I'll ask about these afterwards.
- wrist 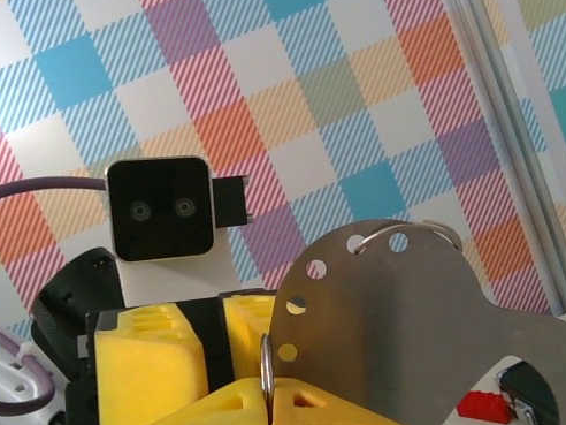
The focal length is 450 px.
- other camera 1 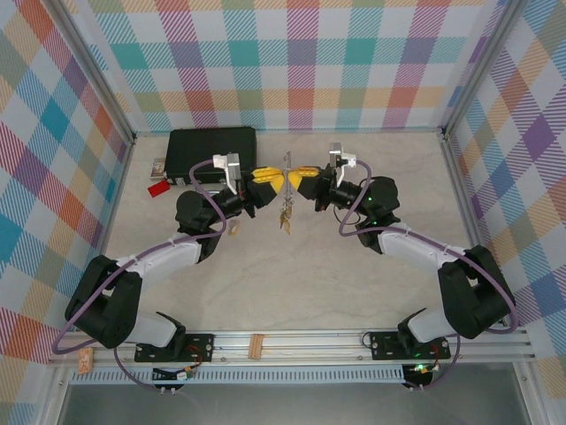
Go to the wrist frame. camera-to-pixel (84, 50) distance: 67 cm.
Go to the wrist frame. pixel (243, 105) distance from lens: 70 cm.
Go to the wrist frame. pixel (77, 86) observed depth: 67 cm.
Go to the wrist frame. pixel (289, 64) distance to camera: 71 cm.
